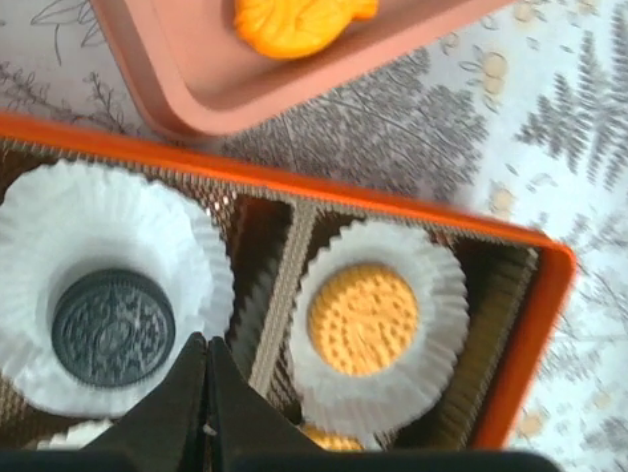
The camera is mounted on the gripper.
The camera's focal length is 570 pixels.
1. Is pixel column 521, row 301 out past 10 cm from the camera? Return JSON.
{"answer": true}
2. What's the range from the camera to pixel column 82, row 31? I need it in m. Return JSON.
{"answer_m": 0.189}
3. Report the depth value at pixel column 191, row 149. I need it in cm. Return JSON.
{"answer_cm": 21.6}
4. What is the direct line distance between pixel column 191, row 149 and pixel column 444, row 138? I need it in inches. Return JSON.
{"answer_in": 4.4}
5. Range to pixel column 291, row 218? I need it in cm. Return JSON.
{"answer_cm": 21.6}
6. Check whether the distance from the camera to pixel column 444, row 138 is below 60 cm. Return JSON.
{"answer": true}
